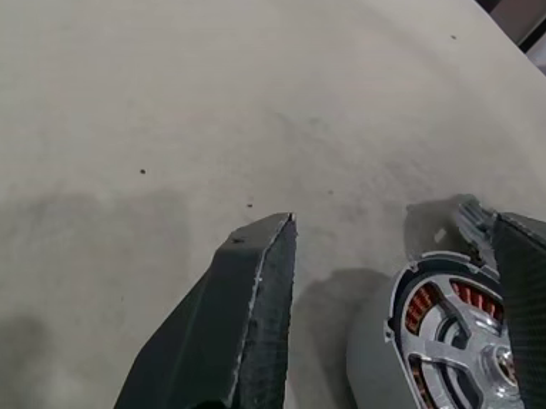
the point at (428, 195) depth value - 28 centimeters
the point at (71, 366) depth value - 14 centimeters
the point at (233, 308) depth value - 7 centimeters
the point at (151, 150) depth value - 20 centimeters
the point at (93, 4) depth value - 24 centimeters
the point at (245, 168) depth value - 22 centimeters
